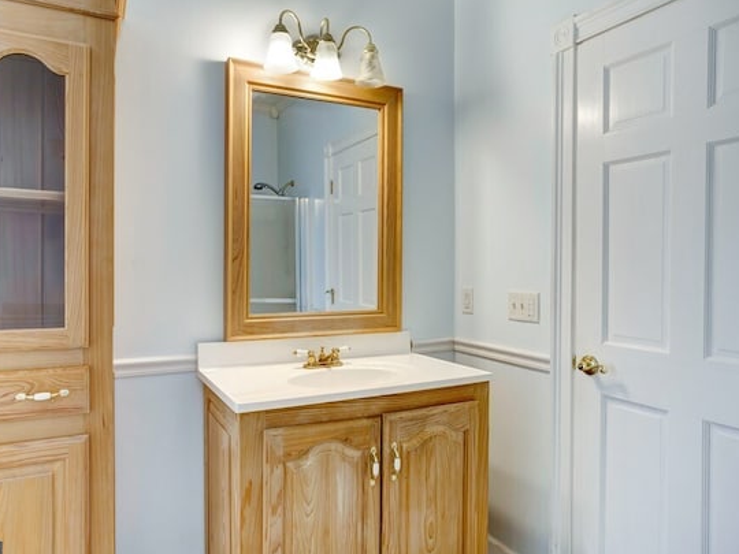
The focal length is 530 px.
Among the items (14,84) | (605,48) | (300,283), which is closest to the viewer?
(14,84)

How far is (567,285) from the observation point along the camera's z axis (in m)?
1.76

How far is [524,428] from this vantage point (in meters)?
1.96

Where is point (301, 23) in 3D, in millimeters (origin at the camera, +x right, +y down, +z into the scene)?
(-252, -939, 1946)

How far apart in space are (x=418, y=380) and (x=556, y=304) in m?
0.57

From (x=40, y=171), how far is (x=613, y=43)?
1659 mm

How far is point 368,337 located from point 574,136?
3.35 ft

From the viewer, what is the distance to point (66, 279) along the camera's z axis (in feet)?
4.17

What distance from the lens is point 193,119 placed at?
5.80 ft

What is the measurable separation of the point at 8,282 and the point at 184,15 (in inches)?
41.4

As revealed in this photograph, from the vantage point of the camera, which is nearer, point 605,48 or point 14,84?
point 14,84

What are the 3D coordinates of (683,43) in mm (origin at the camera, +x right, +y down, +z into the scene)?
(845, -630, 1446)

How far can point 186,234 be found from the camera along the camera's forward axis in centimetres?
176

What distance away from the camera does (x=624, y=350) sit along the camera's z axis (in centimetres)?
161

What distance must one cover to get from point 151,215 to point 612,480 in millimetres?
1694

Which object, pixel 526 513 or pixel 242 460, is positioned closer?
pixel 242 460

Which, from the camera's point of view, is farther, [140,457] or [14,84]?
[140,457]

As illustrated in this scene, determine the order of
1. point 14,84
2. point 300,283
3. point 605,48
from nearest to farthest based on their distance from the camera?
point 14,84
point 605,48
point 300,283

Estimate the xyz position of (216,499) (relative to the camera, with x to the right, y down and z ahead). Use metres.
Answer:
(-0.48, 0.70, 1.62)

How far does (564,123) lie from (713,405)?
3.13 feet

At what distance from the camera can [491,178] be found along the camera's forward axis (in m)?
2.10

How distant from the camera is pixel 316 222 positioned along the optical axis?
200 centimetres

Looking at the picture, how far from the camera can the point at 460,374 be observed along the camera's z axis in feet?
5.61
